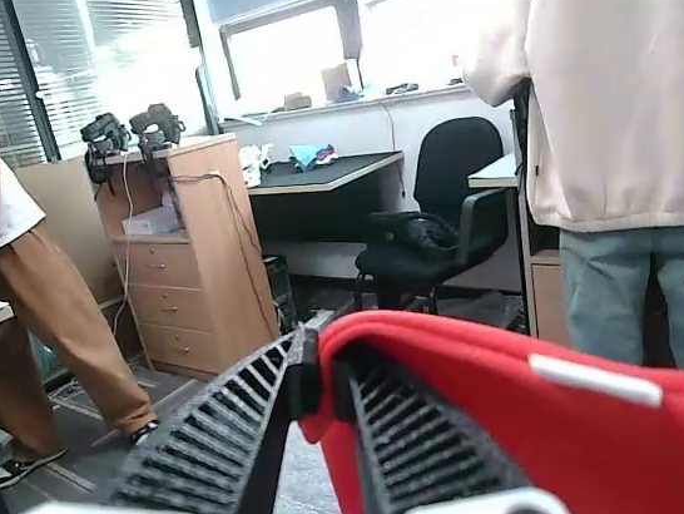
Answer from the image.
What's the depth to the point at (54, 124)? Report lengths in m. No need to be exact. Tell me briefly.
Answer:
Seen from the camera, the point at (54, 124) lies at a depth of 2.29 m.
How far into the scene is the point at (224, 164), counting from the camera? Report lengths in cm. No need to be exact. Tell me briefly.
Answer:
The z-distance from the camera to the point at (224, 164) is 192 cm.
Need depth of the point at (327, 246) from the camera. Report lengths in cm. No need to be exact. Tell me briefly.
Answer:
In this image, the depth of the point at (327, 246) is roughly 255 cm.
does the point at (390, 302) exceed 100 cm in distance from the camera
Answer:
yep
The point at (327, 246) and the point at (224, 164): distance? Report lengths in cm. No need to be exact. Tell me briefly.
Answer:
Going straight from the point at (327, 246) to the point at (224, 164) covers 76 cm.
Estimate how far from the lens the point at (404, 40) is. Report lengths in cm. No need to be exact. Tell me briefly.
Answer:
From where the picture was taken, the point at (404, 40) is about 221 cm away.
